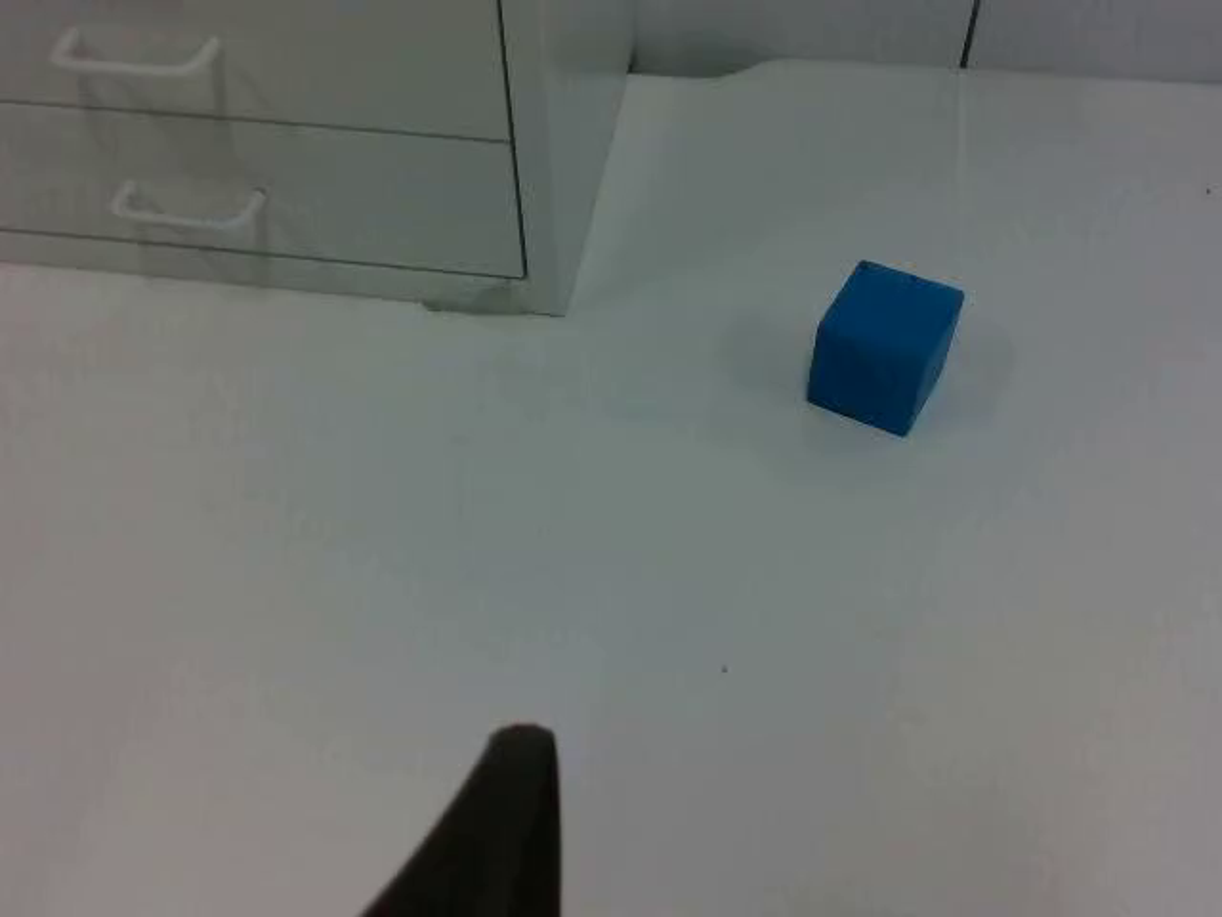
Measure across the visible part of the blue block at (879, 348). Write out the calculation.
Actual size ≈ 6.7 cm
Endpoints: (856, 418), (905, 271)
Size in the image = √((905 − 856)² + (418 − 271)²) = 155 px
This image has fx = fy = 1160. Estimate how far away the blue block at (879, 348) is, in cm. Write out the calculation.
Distance from the camera = focal length × actual size / size in the image = 1160 × 6.7 / 155 = 50.1 cm
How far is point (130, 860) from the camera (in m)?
0.40
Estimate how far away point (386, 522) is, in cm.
49.4
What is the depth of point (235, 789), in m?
0.42
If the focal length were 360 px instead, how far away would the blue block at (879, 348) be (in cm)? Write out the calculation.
Distance from the camera = focal length × actual size / size in the image = 360 × 6.7 / 155 = 15.6 cm
